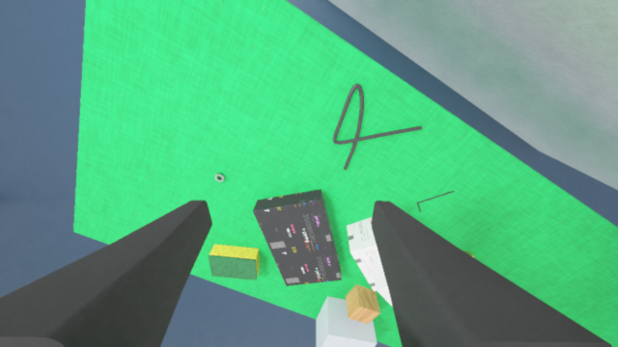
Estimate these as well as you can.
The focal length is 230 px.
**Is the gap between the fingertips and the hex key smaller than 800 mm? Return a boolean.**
True

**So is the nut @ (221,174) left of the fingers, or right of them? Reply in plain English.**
Measured against the claw, the nut @ (221,174) lies left.

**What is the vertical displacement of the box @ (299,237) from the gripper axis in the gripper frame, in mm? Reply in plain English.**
Aligning the fingers with the box @ (299,237), as seen in the wrist camera, takes a vertical move of 275 mm down.

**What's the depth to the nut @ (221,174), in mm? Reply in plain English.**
Measured from the camera, the nut @ (221,174) is 448 mm away.

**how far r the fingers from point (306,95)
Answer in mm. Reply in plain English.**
Point (306,95) sits 297 mm from the gripper's fingertips.

